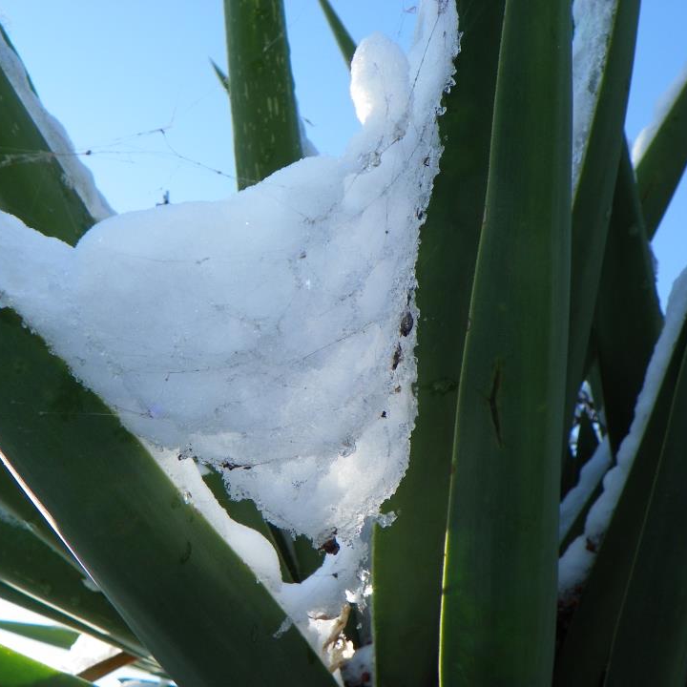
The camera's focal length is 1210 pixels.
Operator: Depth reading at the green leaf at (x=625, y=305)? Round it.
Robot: 0.82 meters.
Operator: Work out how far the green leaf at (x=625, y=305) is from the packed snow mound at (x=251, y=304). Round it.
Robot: 0.36 meters.
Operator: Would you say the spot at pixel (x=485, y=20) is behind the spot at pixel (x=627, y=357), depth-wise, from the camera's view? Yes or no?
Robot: No.
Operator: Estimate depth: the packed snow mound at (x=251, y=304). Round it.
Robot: 0.57 meters.
